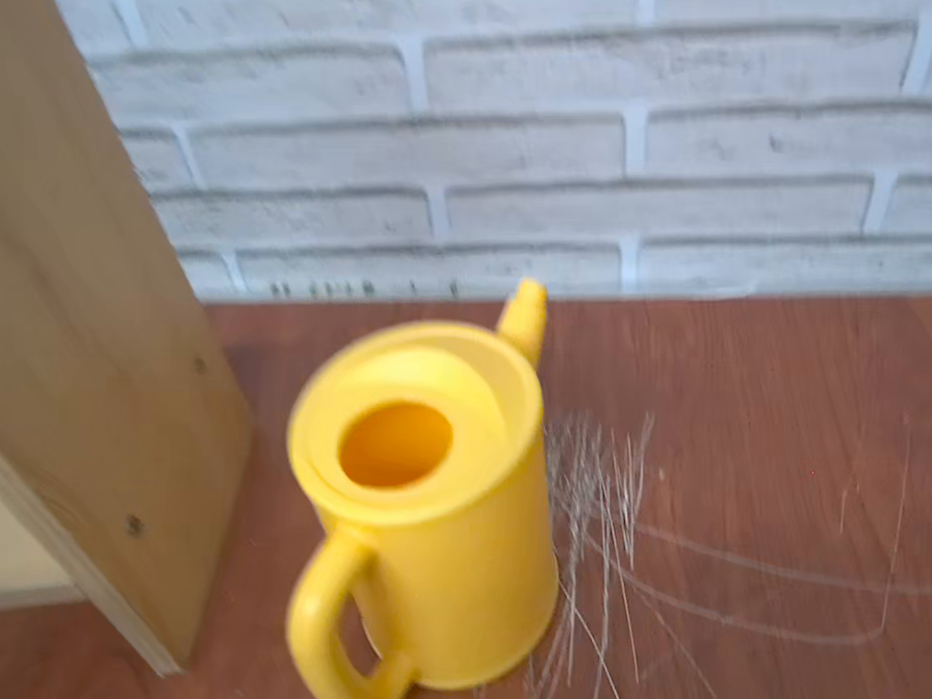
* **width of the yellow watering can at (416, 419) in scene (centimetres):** 8.6
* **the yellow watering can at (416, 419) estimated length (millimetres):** 147
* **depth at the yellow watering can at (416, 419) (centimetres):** 27.4
